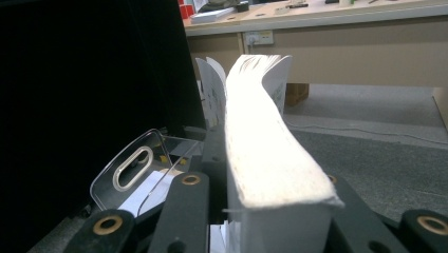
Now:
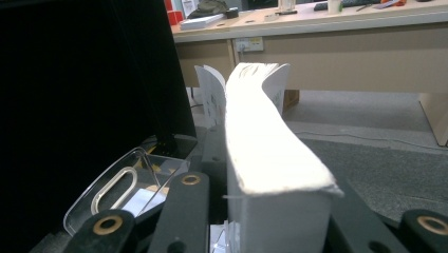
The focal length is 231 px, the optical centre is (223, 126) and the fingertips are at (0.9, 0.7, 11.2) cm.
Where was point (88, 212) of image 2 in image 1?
[110, 184]
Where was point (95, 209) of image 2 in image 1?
[116, 182]
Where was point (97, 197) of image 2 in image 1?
[118, 172]
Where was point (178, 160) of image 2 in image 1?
[192, 141]
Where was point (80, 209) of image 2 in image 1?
[103, 181]
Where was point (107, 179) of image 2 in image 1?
[126, 156]
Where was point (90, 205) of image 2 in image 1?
[111, 178]
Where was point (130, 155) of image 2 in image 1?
[145, 136]
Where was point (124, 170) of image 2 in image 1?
[141, 149]
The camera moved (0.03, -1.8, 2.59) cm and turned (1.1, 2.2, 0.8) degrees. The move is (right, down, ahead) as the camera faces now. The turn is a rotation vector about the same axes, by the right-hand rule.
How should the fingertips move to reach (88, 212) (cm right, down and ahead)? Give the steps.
Same point in image 1: (110, 184)
Lens distortion: small
Corrected for the turn = (110, 184) rotated by (-1.1, -2.2, -0.8) degrees = (99, 192)
Shift in y = 192 - 212 = -20 px
Pixels from centre = 192 - 126 = 66 px
Depth = (focal length · move down - pixels from centre · move ahead) / shift = (231 · (-1.8) - 66 · 2.59) / (-20) = (-415.8 - 170.94) / (-20) = -586.74 / (-20) = 29.3 cm
Right of the camera ≈ -17.3 cm
Down from the camera ≈ 11.1 cm
From the fingertips = (right, down, depth) - fingertips = (-17.3, 11.1, 29.3) - (0.9, 0.7, 11.2) = (-18.2, 10.4, 18.1) cm
Would the fingertips close on that exact spot? no
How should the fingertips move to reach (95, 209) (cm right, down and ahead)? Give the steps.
Same point in image 1: (116, 182)
Lens distortion: small
Corrected for the turn = (116, 182) rotated by (-1.1, -2.2, -0.8) degrees = (105, 189)
Shift in y = 189 - 209 = -20 px
Pixels from centre = 189 - 126 = 63 px
Depth = (focal length · move down - pixels from centre · move ahead) / shift = (231 · (-1.8) - 63 · 2.59) / (-20) = (-415.8 - 163.17) / (-20) = -578.97 / (-20) = 28.9 cm
Right of the camera ≈ -16.2 cm
Down from the camera ≈ 10.5 cm
From the fingertips = (right, down, depth) - fingertips = (-16.2, 10.5, 28.9) - (0.9, 0.7, 11.2) = (-17.1, 9.8, 17.7) cm
Would the fingertips close on that exact spot? no
